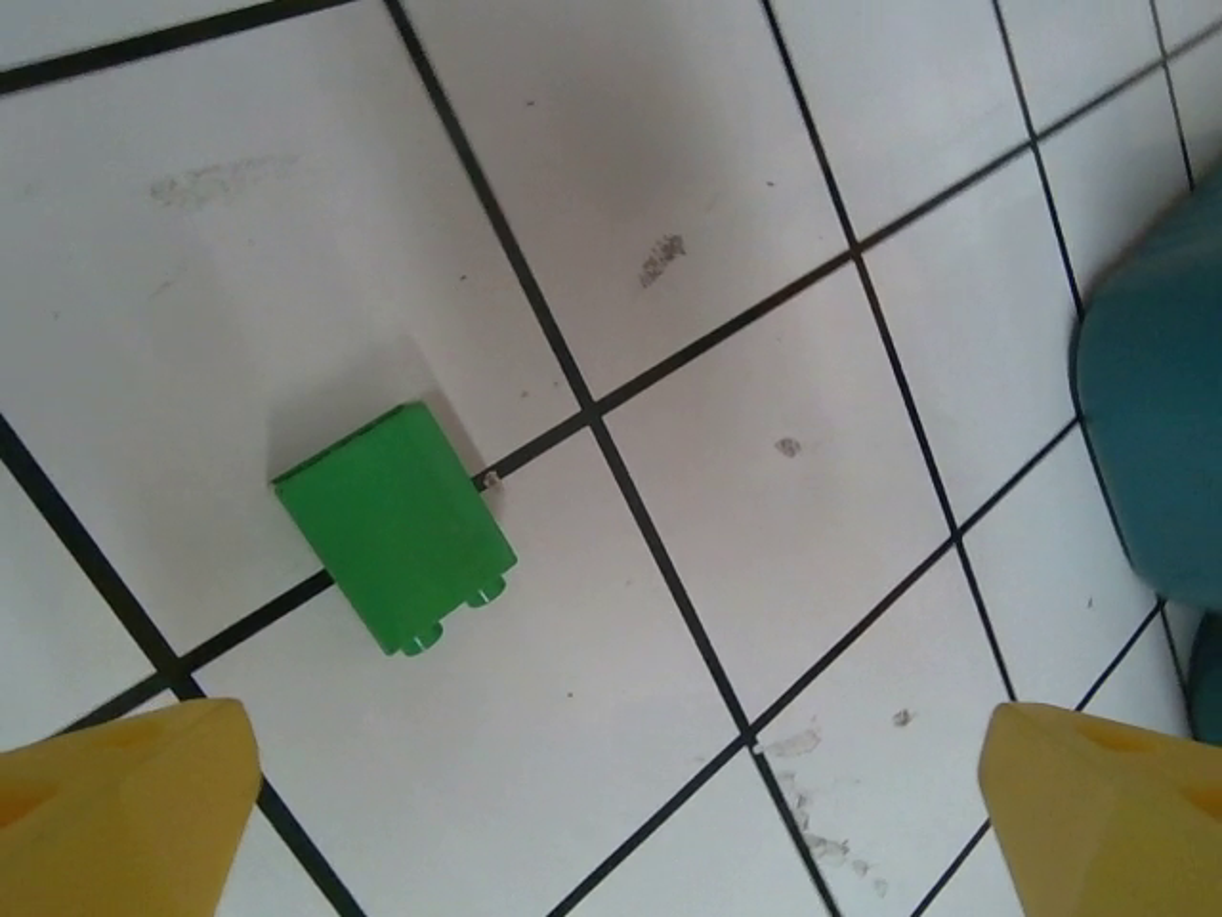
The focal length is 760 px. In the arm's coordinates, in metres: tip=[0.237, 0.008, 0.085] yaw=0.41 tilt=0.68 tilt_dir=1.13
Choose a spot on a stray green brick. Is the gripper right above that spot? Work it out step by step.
Stray green brick: at (396, 526)
Where the gripper would land: (448, 628)
Error right in the picture ≈ -0.010 m
Error up in the picture ≈ 0.021 m
Picture right, in the arm's axes = (cos(yaw), sin(yaw)) = (cos(0.41), sin(0.41)) = (0.917, 0.399)
Picture up, in the arm's axes = (-sin(yaw), cos(yaw)) = (-0.399, 0.917)
Move = error right × picture right + error up × picture up = -0.010 × (0.917, 0.399) + 0.021 × (-0.399, 0.917) = (-0.018, 0.015) m
Goal = tip + move = (0.237, 0.008) + (-0.018, 0.015) = (0.219, 0.023) m
Length of the move = √((-0.018)² + 0.015²) = 0.023 m
Lined up (within 0.02 m)? 0.023 ≥ 0.02, so no
